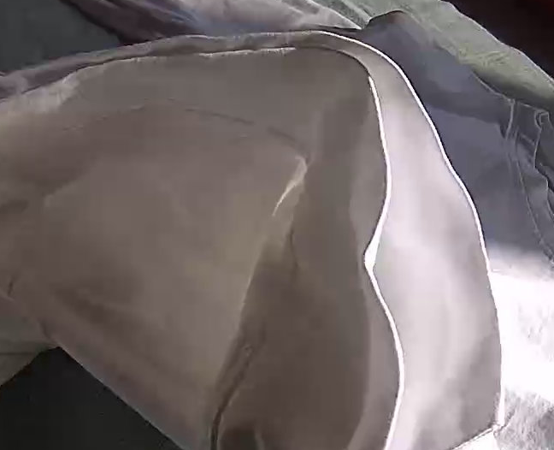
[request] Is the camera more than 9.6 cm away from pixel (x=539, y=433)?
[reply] Yes.
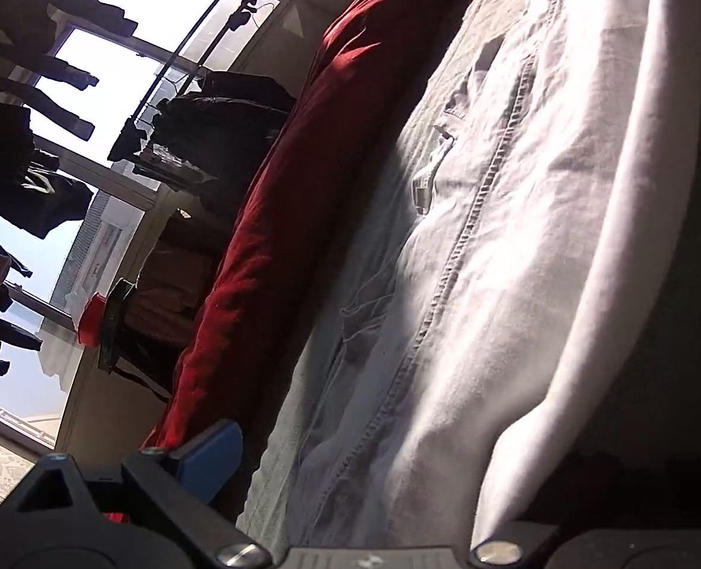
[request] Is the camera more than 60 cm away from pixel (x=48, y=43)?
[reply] Yes.
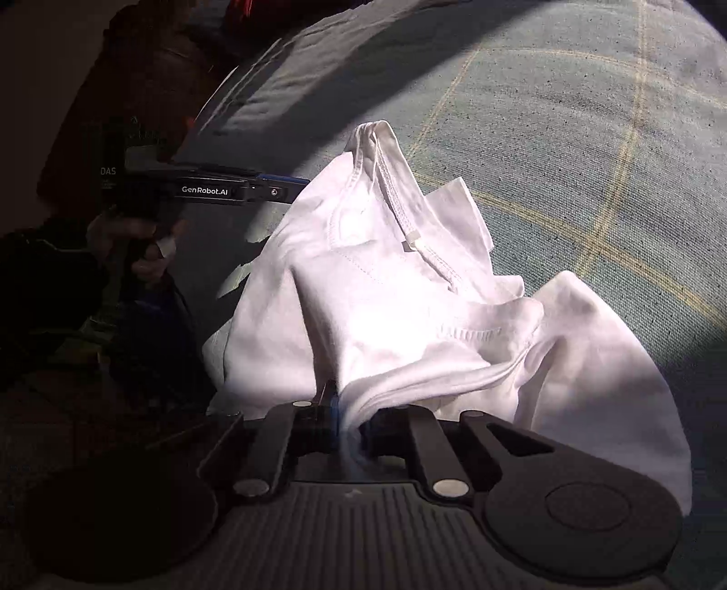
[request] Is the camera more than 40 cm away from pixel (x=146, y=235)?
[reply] No.
